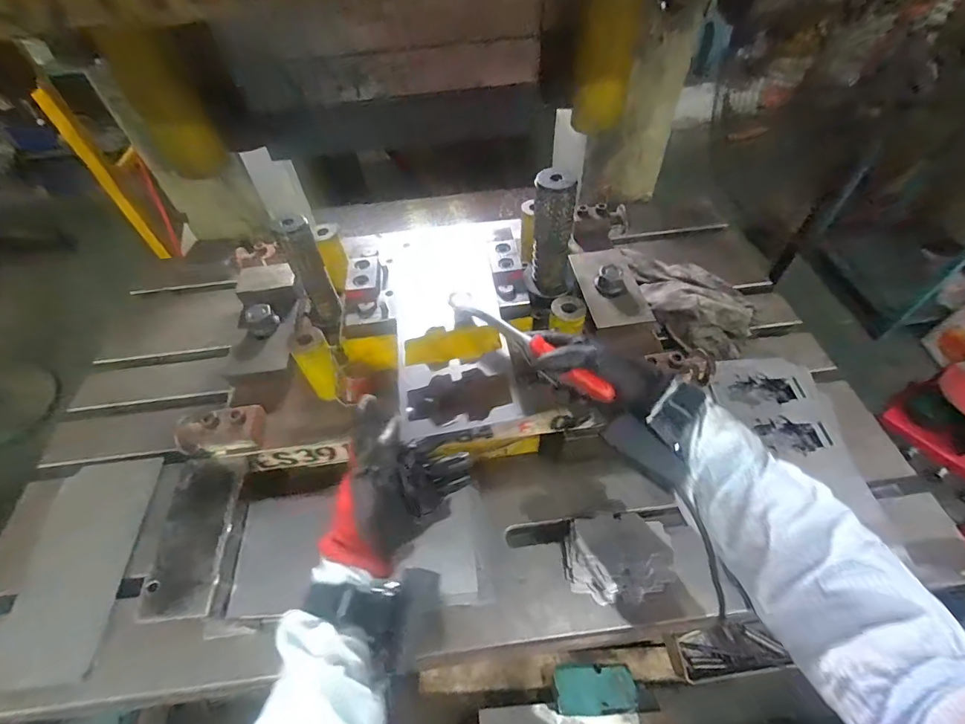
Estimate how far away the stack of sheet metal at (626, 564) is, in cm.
53.3
